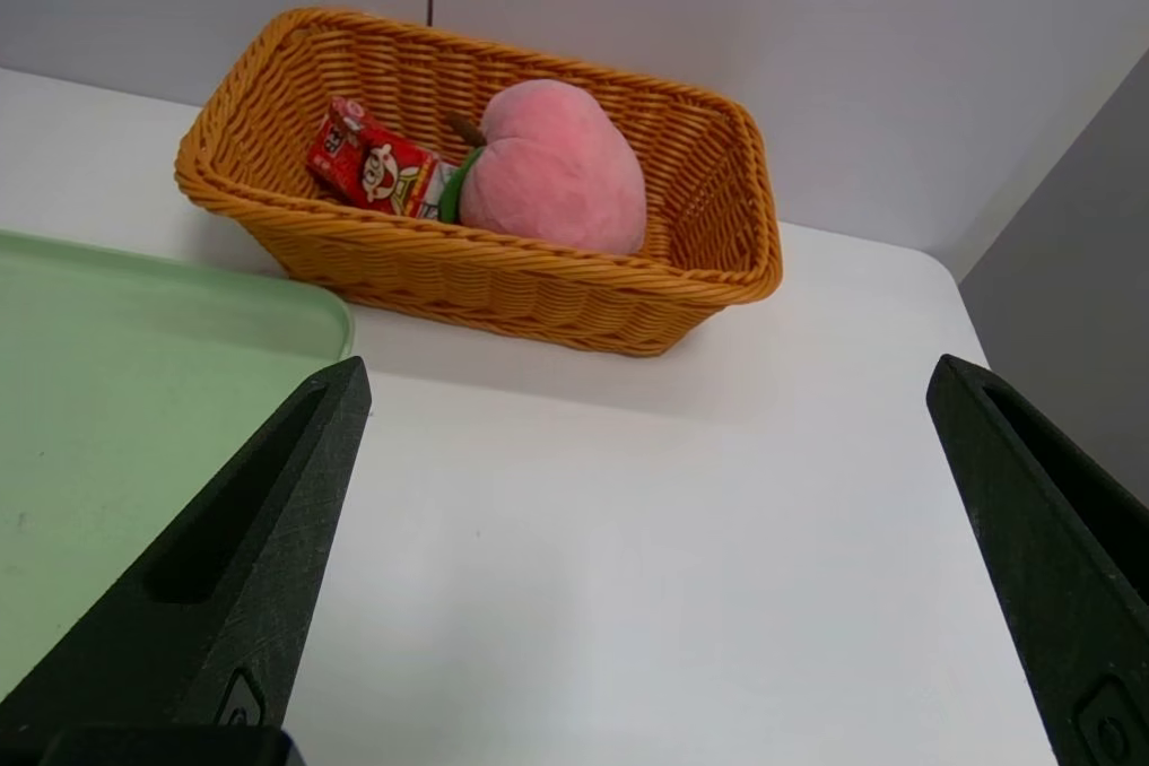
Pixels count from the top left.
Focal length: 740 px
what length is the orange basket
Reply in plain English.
Taking its longest dimension, the orange basket measures about 29.4 cm.

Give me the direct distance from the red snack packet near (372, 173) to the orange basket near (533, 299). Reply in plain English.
The red snack packet and the orange basket sit about 12.1 cm from each other.

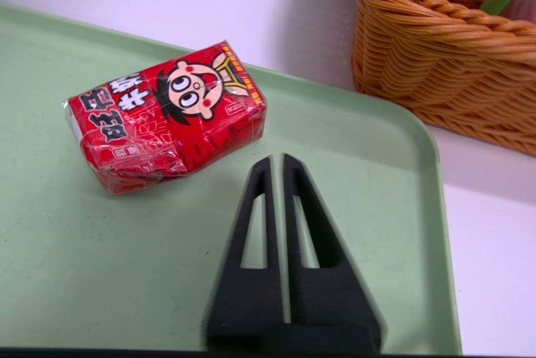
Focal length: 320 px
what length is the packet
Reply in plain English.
Taking its longest dimension, the packet measures about 8.8 cm.

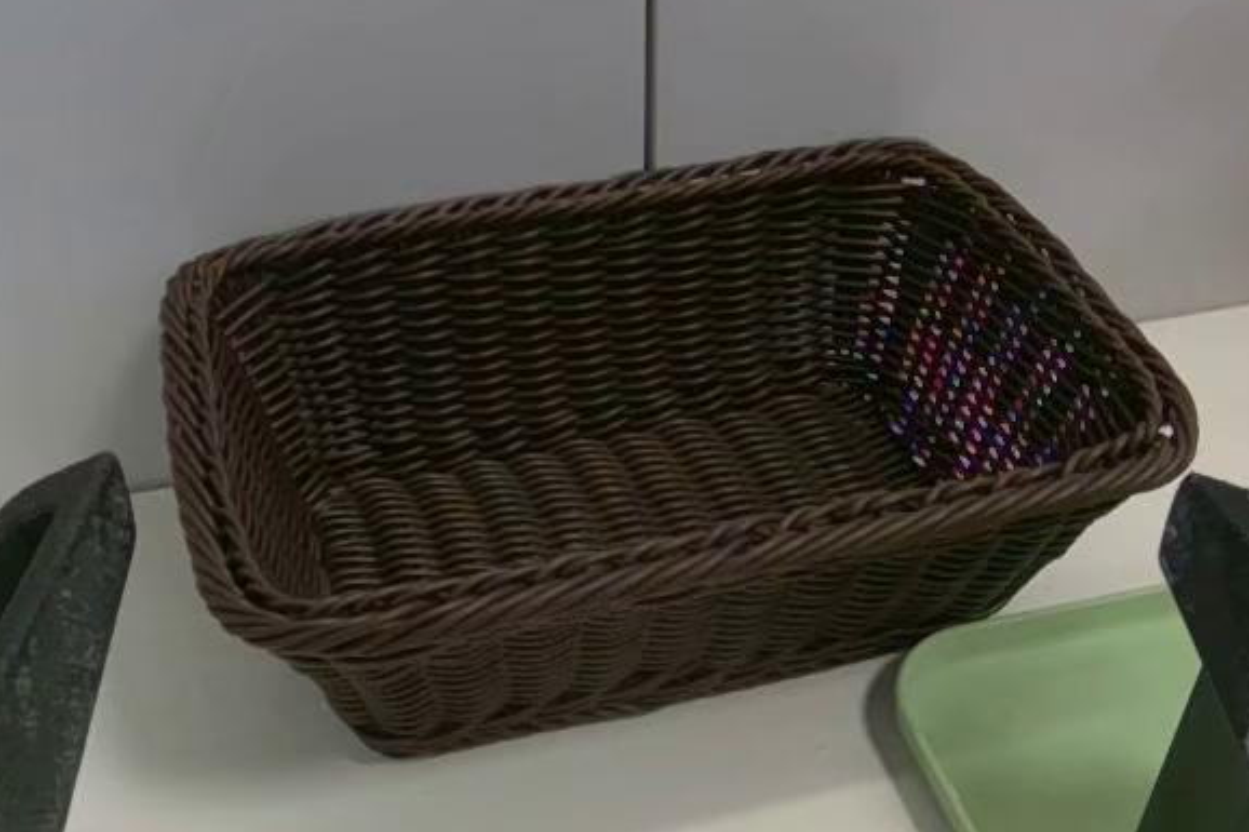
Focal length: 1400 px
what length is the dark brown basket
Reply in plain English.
Taking its longest dimension, the dark brown basket measures about 29.6 cm.

